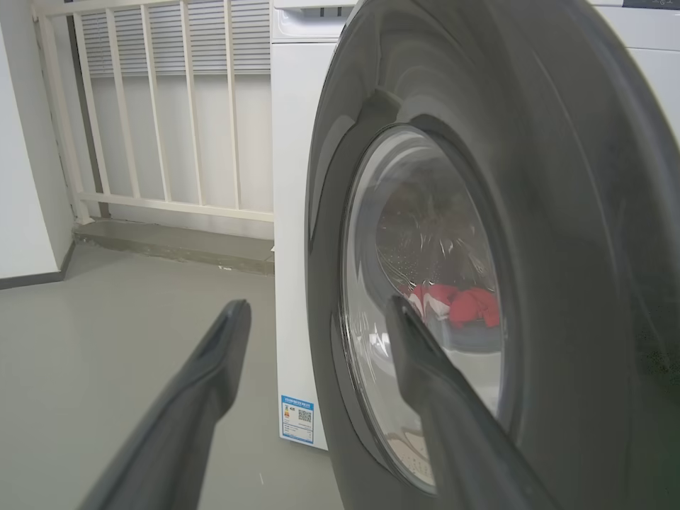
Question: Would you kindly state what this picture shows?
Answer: The picture shows a gripper positioned in front of a washing machine with a large round door, with a white railing behind it.

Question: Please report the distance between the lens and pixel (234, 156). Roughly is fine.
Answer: 5 ft

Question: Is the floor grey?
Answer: Yes, it is grey.

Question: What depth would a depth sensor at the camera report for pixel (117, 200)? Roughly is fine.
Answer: 6 ft

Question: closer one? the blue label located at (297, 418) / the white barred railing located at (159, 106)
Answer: The blue label

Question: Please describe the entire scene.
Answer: A white front-loading washing machine with a dark, round door stands on a grey floor, and red and white items are visible through the clear door window. A white barred railing stands in front of a pale wall in the background. Two dark gripper fingers extend into view from the bottom of the image.

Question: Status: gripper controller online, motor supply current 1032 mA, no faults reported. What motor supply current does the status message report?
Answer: The reported motor supply current is 1032 mA.

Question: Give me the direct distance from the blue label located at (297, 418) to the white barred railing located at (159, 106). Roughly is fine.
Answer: 5 ft

